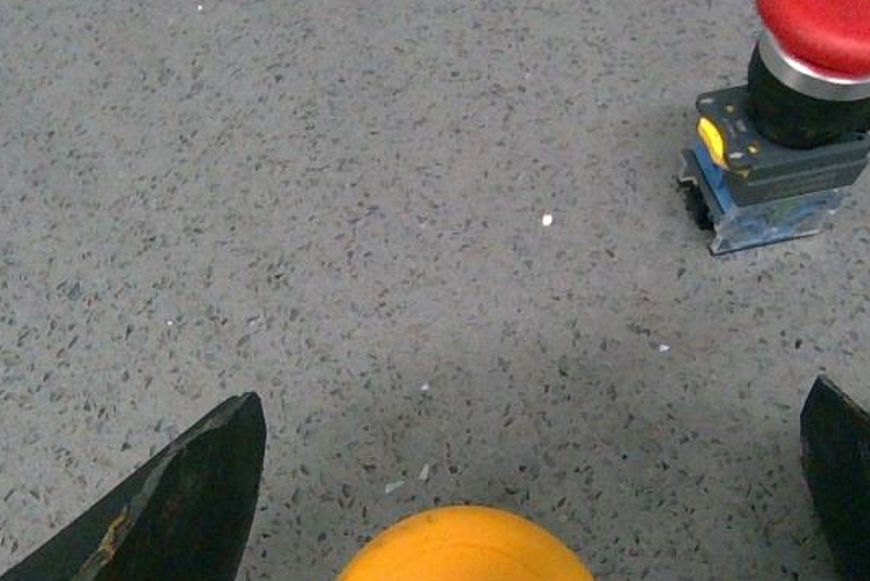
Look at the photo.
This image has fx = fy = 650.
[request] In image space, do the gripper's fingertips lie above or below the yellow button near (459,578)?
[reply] Above.
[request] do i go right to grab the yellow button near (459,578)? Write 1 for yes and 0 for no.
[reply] 0
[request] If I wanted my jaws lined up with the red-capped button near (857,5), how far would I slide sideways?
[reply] Right 6.8cm.
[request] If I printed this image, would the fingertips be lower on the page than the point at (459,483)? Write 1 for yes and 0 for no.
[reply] 0.
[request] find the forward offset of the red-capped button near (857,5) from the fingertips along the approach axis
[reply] Roughly 5.6cm.
